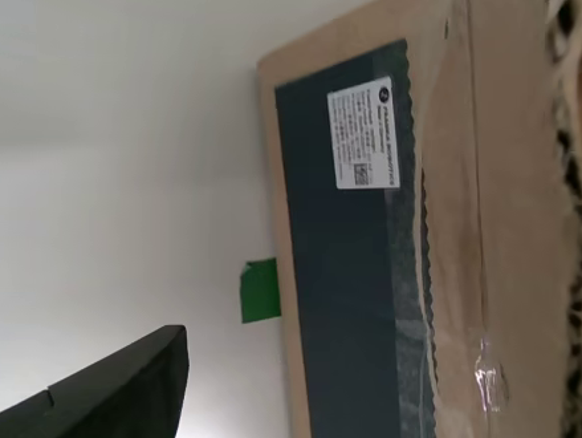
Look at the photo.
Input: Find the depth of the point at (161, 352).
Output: ~8.8 centimetres
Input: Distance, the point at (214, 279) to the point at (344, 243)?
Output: ~6.0 centimetres
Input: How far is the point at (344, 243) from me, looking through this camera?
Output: ~17.1 centimetres
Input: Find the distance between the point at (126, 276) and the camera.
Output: ~18.8 centimetres
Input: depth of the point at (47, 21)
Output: ~17.4 centimetres
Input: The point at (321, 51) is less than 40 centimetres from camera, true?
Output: Yes
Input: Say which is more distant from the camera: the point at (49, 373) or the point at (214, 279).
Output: The point at (214, 279)
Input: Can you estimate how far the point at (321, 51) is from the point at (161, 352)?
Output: ~11.5 centimetres
